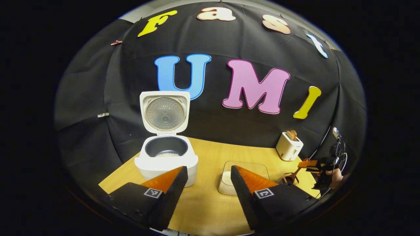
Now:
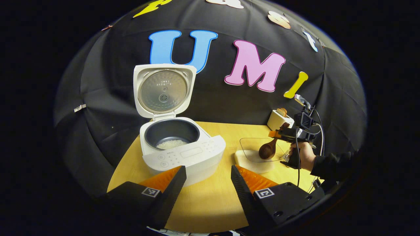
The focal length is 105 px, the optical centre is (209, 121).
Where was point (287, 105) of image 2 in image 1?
[299, 126]
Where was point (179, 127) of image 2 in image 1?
[175, 143]
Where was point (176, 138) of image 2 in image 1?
[173, 151]
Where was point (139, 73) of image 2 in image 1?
[144, 98]
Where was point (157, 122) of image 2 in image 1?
[157, 138]
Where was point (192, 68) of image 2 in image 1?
[187, 95]
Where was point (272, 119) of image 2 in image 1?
[280, 142]
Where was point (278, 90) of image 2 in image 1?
[286, 110]
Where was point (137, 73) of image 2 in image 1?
[142, 99]
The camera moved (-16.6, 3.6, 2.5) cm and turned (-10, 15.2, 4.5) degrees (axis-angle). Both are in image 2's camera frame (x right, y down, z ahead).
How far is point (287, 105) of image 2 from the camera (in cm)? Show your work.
Same point in image 1: (299, 126)
Lens distortion: too large to triangulate
Estimated depth ≈ 68.5 cm
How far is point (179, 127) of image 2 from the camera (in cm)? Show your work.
Same point in image 1: (175, 143)
Lens distortion: too large to triangulate
Estimated depth ≈ 45.6 cm
